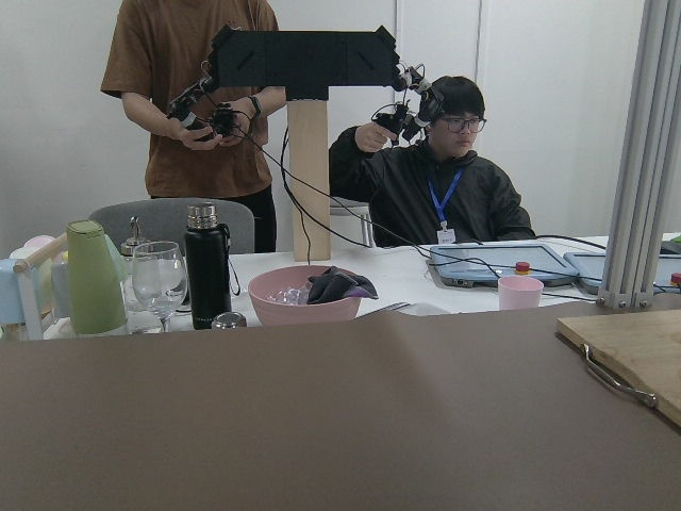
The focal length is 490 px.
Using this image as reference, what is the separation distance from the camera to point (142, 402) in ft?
1.641

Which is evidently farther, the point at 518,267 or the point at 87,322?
the point at 518,267

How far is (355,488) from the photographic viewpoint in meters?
0.387

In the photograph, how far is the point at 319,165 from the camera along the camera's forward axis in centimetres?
121.7

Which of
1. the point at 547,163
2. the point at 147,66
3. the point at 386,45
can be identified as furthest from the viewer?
the point at 547,163

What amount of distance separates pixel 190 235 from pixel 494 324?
19.85 inches

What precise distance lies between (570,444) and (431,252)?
0.827 m

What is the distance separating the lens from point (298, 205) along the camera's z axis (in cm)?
123.0

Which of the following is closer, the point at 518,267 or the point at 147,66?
the point at 518,267

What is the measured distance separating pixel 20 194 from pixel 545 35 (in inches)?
108.06

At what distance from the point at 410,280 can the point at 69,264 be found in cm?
69.8

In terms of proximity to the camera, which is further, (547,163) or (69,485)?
(547,163)

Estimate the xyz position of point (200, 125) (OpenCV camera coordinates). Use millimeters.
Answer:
(-384, -364, 1350)

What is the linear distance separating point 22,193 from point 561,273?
7.946 ft

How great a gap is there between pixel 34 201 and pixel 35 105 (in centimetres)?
45.2

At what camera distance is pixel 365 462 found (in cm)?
41.5

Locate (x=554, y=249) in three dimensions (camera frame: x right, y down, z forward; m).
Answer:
(0.565, -0.023, 1.308)

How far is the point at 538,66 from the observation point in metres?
2.603

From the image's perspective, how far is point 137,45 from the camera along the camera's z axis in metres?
1.423

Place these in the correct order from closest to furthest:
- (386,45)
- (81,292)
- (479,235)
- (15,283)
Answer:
(81,292), (15,283), (386,45), (479,235)

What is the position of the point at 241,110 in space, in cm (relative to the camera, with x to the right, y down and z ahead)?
(-29.3, -43.3, 144.5)

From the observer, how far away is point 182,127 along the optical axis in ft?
4.525

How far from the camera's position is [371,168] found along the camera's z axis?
5.075ft
